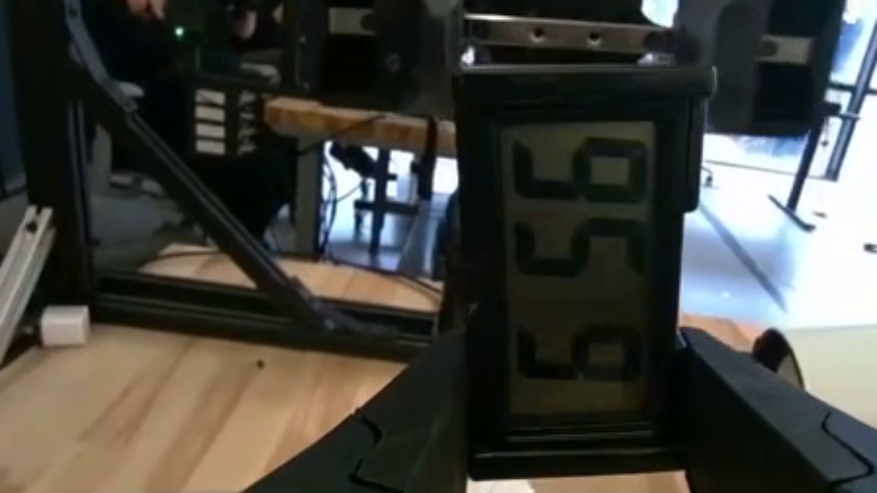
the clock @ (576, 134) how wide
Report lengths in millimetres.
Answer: 30 mm.
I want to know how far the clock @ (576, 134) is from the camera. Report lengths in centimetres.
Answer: 8.6 cm.
